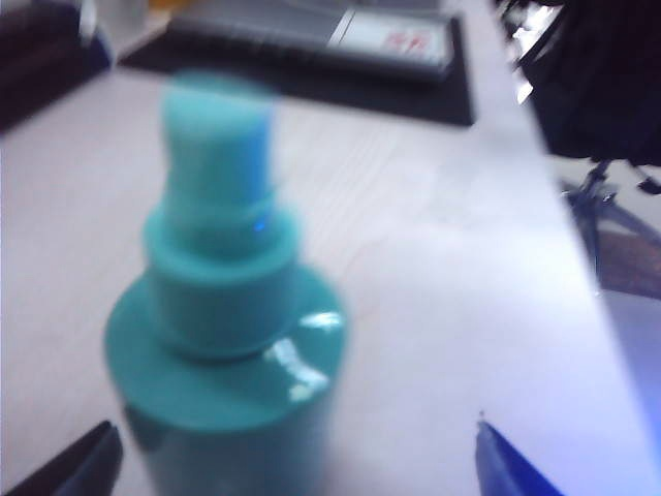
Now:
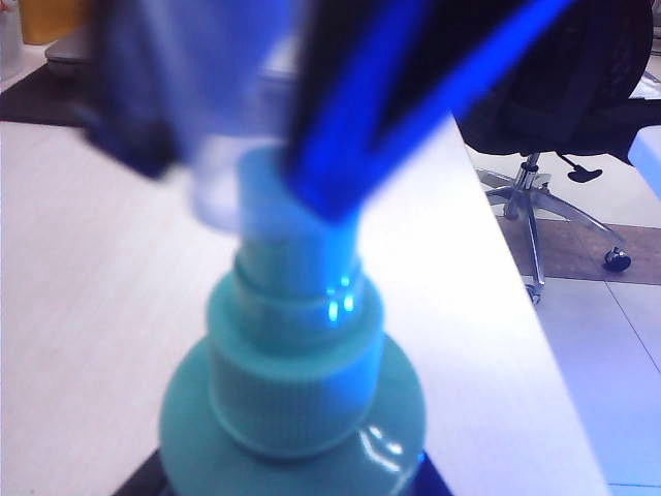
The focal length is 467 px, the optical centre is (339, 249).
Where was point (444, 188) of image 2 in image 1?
[513, 163]
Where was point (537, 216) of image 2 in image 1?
[600, 227]
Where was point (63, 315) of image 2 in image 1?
hidden
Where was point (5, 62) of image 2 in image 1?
[131, 23]
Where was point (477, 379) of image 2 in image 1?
[529, 316]
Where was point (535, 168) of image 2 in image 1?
[604, 177]
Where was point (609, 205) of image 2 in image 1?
out of view
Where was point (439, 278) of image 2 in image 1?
[501, 235]
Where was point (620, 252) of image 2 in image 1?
out of view
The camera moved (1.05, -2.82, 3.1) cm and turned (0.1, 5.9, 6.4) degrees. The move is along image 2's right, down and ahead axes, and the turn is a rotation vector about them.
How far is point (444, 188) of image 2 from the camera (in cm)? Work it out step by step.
Same point in image 1: (513, 163)
Lens distortion: small
With the camera's turn undone = (513, 163) rotated by (-0.1, -5.9, -6.4) degrees = (450, 151)
Disparity in y = 151 - 188 = -37 px
Pixels from centre = 151 - 249 = -98 px
Depth = (focal length * move down - pixels from centre * move ahead) / disparity = (467 * (-2.82) - (-98) * 3.1) / (-37) = (-1316.94 - (-303.8)) / (-37) = -1013.14 / (-37) = 27.4 cm
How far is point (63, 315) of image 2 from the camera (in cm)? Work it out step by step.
Same point in image 1: hidden, so can't triangulate
Estimated depth ~ 18.1 cm
